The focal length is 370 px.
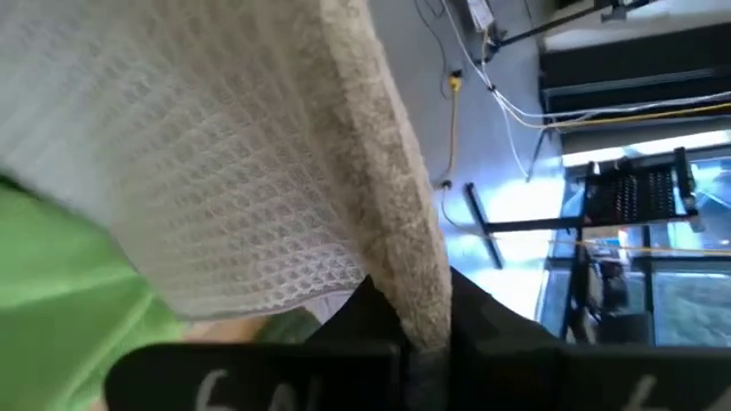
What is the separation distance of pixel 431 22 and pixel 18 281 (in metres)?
2.46

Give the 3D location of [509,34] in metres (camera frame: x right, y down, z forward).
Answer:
(1.135, -1.362, 2.947)

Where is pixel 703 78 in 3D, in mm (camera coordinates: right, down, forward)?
(2887, -1094, 3169)

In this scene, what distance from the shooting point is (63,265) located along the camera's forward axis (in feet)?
0.65

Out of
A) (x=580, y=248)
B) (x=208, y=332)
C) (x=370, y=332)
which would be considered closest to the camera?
(x=370, y=332)

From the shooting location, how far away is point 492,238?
2.61 m

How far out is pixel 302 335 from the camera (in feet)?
1.03

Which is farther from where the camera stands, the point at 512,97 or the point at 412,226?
the point at 512,97

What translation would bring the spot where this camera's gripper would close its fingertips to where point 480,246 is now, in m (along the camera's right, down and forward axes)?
(0.742, 0.256, 2.376)

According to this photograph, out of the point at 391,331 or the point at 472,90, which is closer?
the point at 391,331

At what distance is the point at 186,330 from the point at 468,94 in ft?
8.50

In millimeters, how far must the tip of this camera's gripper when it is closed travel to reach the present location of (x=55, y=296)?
207

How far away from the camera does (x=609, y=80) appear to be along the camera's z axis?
3.50 metres

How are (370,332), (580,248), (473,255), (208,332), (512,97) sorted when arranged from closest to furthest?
1. (370,332)
2. (208,332)
3. (580,248)
4. (473,255)
5. (512,97)

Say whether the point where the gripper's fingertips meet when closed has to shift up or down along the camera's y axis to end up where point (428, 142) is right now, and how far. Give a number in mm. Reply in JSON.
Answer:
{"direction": "up", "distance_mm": 379}

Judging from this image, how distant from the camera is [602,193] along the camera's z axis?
5.835ft

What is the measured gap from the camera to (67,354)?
0.657 ft

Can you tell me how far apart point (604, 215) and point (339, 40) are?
6.303 ft

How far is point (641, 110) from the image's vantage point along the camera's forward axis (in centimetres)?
336.5

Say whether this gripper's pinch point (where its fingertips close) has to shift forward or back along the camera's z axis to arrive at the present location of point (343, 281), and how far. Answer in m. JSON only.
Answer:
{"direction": "forward", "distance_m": 0.022}

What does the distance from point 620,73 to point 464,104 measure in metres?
2.05

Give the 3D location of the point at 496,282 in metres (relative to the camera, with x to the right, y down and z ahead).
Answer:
(0.909, 0.549, 2.626)

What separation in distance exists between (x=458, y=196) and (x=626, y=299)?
1.02m

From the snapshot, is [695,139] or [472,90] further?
[695,139]

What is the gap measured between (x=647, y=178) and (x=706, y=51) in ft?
8.17

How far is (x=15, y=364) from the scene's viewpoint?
0.18 meters

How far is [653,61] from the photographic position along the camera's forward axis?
3.35 m
